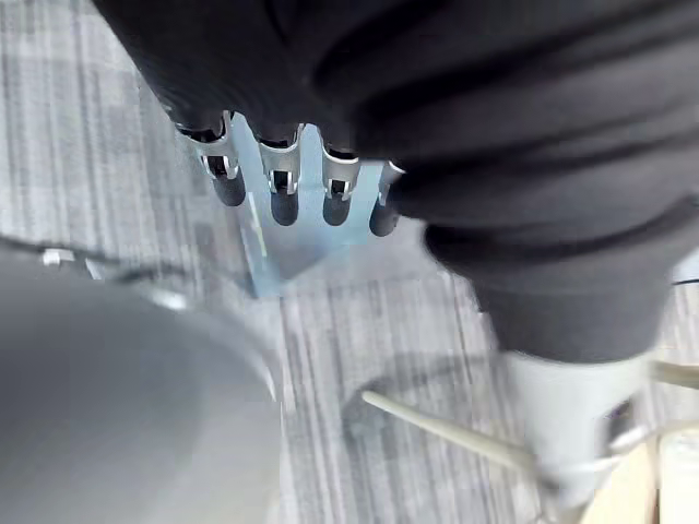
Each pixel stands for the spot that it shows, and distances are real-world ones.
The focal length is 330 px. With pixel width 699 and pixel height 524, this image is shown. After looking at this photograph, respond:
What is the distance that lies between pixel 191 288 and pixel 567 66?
58.7 cm

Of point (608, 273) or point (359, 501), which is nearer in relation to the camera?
point (608, 273)

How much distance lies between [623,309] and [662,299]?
14 millimetres

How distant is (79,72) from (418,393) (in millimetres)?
818

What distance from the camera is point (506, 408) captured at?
755mm

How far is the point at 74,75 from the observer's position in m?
0.52

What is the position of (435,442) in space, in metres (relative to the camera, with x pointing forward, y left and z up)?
(0.679, -0.156, -0.348)

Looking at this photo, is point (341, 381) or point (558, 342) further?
point (341, 381)

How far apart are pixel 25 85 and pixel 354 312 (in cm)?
64.0

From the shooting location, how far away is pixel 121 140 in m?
0.53

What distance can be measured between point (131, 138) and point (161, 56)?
60.2 centimetres

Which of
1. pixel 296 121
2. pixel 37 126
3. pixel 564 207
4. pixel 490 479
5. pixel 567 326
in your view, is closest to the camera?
pixel 564 207

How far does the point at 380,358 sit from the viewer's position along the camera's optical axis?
65.7cm

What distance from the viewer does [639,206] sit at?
0.199 feet

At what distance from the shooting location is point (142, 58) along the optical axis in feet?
0.22

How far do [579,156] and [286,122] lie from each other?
6.5 cm

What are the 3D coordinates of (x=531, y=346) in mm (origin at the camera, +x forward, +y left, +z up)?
(131, -68, -29)

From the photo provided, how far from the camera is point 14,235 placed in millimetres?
469

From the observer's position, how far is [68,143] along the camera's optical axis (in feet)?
1.65

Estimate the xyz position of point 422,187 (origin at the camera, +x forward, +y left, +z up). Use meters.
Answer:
(0.071, -0.014, 0.019)

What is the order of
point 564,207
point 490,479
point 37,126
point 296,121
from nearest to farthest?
point 564,207 < point 296,121 < point 37,126 < point 490,479

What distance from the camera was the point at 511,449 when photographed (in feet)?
1.29

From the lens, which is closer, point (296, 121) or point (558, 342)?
point (296, 121)
